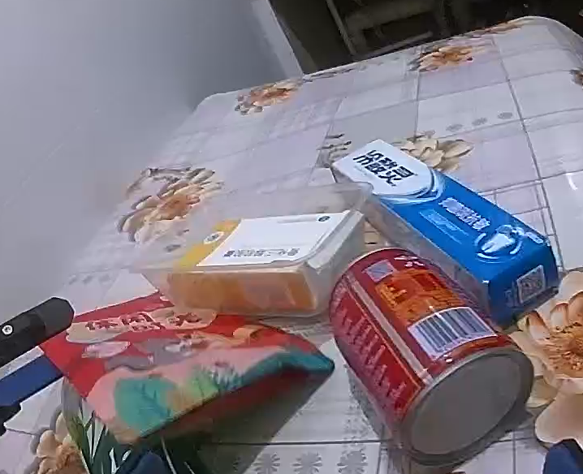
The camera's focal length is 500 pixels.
farther from camera (pixel x=340, y=221 vs pixel x=412, y=6) ... pixel x=412, y=6
pixel x=506, y=422 depth estimate ... 193 millimeters
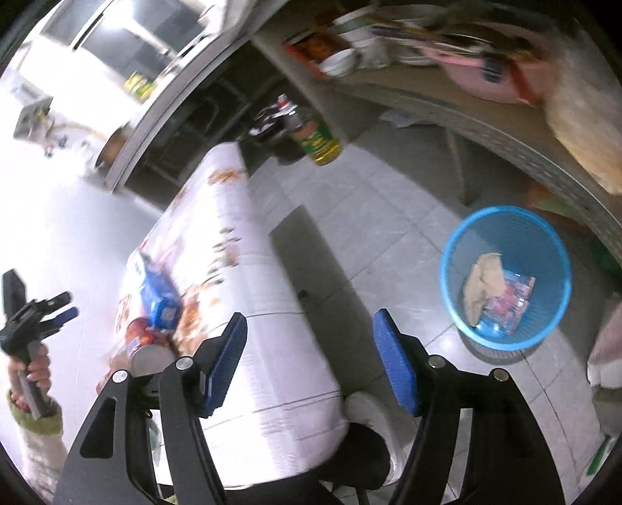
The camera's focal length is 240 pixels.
farther from camera (pixel x=459, y=80 vs pixel x=434, y=72) ... pixel x=434, y=72
pixel x=375, y=216 depth estimate ... 759 millimeters
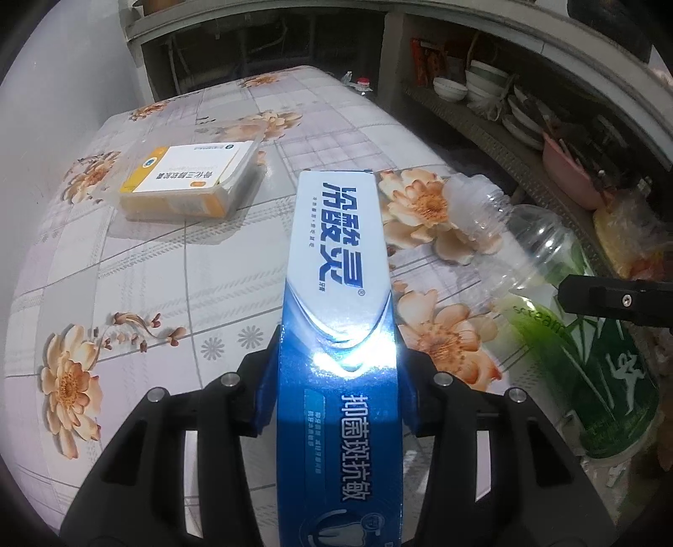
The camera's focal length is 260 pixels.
farther from camera (pixel x=364, y=419 vs pixel x=514, y=349) ... pixel x=514, y=349
pixel x=298, y=163 depth estimate ... 235 millimeters
